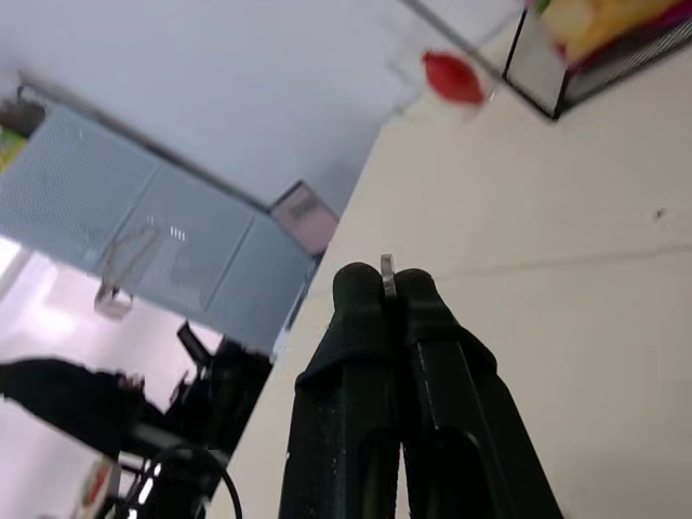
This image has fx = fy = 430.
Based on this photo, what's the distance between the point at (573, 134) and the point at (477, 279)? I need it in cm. 14.3 centimetres
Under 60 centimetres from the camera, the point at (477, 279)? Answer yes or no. Yes
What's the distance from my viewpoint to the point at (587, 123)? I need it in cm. 33.8 centimetres
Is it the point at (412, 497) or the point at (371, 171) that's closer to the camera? The point at (412, 497)
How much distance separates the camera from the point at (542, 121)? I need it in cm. 39.5 centimetres
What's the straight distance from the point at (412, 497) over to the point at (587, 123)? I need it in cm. 36.5 centimetres
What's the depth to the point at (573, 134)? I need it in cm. 34.6 centimetres
